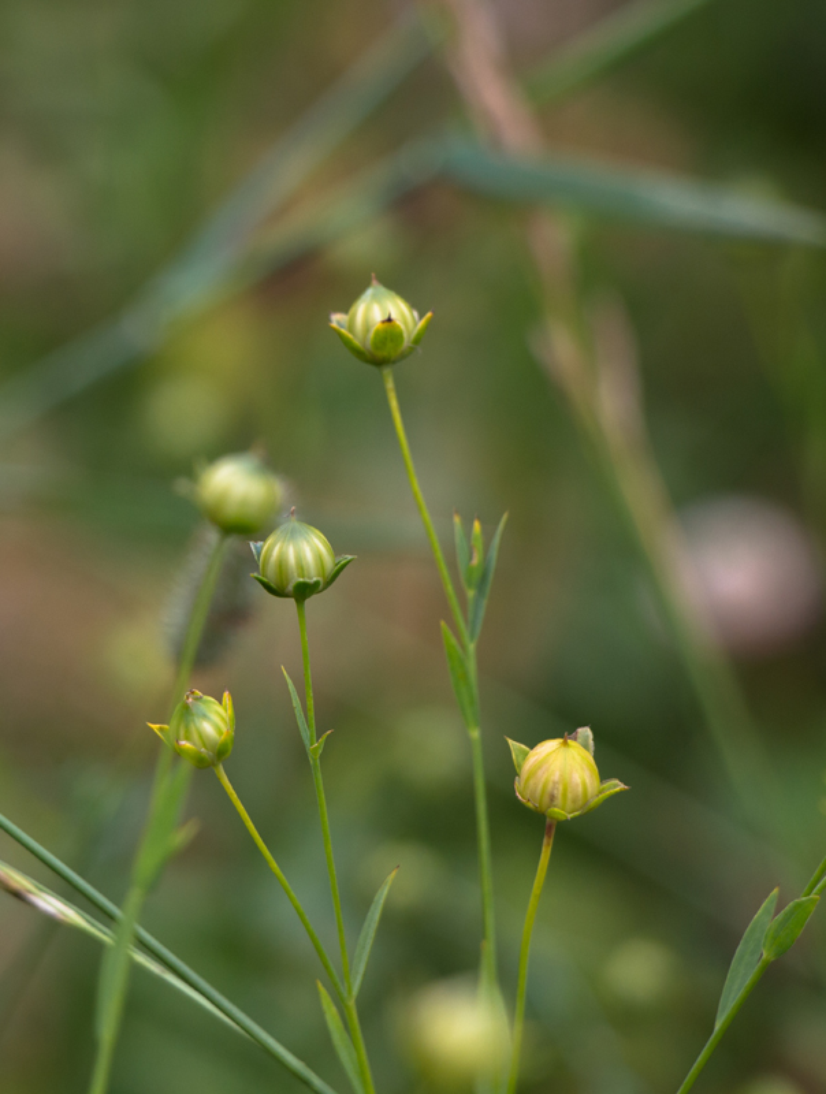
### how far apart the curved stem at 469,657 and the flax plant at 390,346
I need it in m. Use a full sentence.
Measured in 3D, the distance from the curved stem at 469,657 to the flax plant at 390,346 is 0.029 m.

### Tell me the actual length of the narrow green leaf at 745,957. I need it in m. Use a full sentence.
Measured along its longest side, the narrow green leaf at 745,957 is about 0.013 m.

